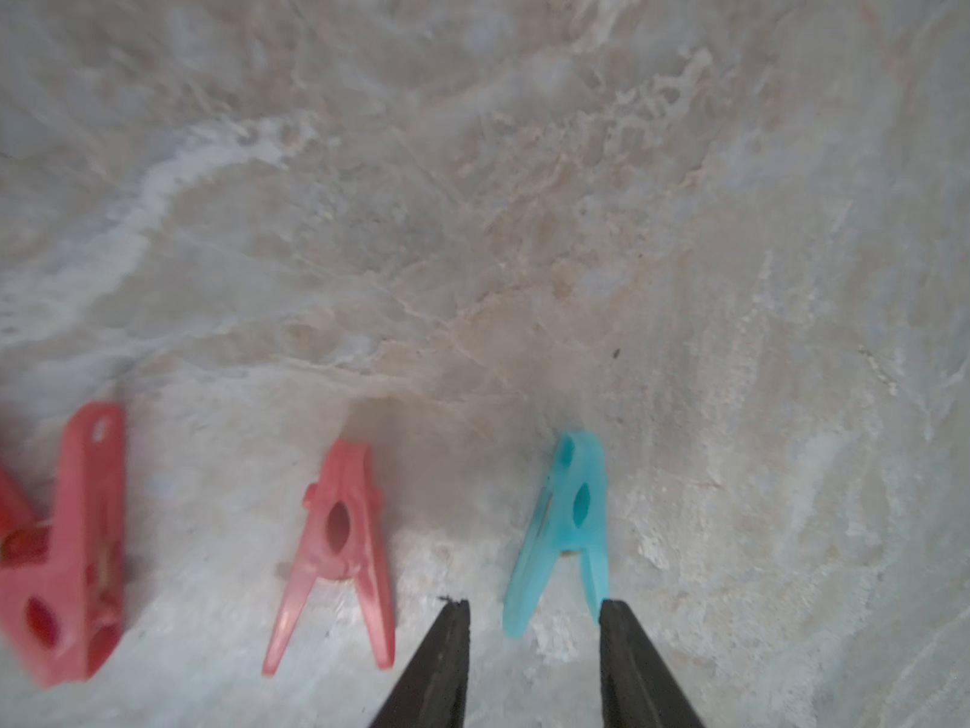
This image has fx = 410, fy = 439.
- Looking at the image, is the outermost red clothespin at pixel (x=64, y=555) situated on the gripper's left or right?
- left
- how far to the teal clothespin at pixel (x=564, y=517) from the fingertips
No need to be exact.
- 2 centimeters
